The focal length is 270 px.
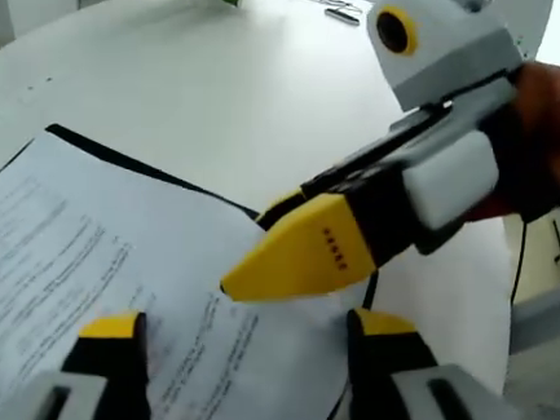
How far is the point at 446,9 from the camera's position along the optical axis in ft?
0.241

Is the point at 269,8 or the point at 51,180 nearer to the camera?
the point at 51,180

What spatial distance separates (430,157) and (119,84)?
1.040ft

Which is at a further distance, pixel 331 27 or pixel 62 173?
pixel 331 27

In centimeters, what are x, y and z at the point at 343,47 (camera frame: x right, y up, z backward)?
(12.6, 29.6, -43.0)

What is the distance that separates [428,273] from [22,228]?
0.937 ft

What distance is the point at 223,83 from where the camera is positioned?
0.275 m

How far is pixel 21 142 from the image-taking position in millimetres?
174

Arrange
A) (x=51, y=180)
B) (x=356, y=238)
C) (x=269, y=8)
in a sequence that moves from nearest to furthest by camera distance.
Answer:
(x=356, y=238) → (x=51, y=180) → (x=269, y=8)

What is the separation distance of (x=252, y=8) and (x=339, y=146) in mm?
566

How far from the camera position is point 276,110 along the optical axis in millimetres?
254

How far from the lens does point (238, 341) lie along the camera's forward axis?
0.388ft

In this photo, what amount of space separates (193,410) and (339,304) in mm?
91

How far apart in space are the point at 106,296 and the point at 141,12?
2.283 ft

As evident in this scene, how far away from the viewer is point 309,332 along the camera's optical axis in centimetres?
12.6

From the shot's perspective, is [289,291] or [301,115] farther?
[301,115]

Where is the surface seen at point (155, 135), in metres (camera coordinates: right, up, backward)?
(-0.104, 0.063, -0.208)

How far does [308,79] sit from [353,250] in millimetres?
286

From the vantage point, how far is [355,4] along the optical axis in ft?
3.119

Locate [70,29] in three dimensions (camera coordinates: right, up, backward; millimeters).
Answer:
(-506, 444, -408)

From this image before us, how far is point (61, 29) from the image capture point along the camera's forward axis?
41.9cm

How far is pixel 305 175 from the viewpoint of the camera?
20.7cm

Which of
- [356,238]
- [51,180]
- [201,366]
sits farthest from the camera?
[51,180]
